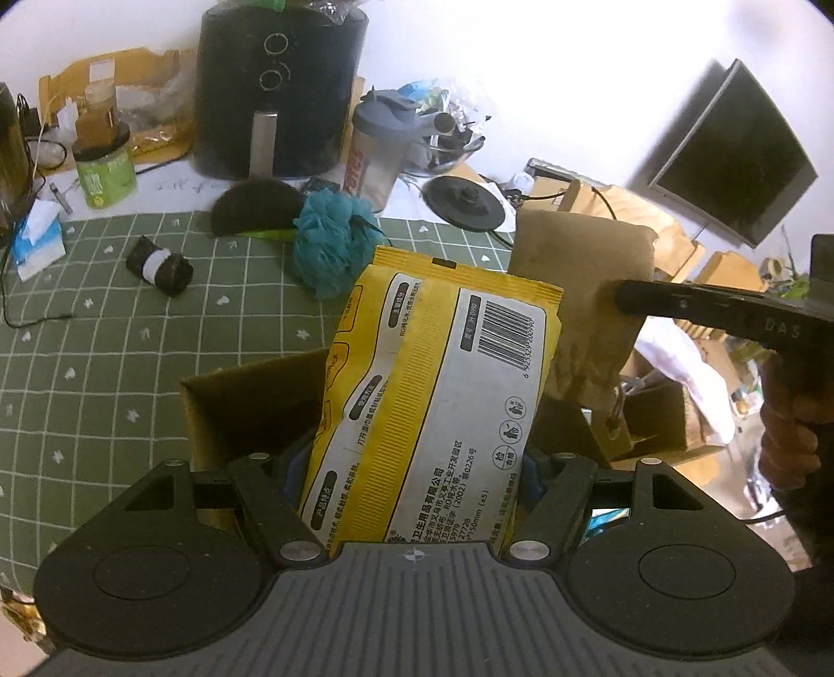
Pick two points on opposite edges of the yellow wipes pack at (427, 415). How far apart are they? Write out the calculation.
Physical size ≈ 6.7 cm
Opposite edges: (325, 391), (526, 438)
Size in pixels = sqrt((526 - 325)^2 + (438 - 391)^2) = 206 px
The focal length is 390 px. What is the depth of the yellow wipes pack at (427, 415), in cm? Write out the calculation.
Depth = focal length * physical size / size in pixels = 390 * 6.7 / 206 = 12.7 cm
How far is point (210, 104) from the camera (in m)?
0.401
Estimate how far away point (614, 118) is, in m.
0.840
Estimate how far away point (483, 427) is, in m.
0.115
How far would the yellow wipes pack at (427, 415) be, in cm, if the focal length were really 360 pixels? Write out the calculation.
Depth = focal length * physical size / size in pixels = 360 * 6.7 / 206 = 11.7 cm
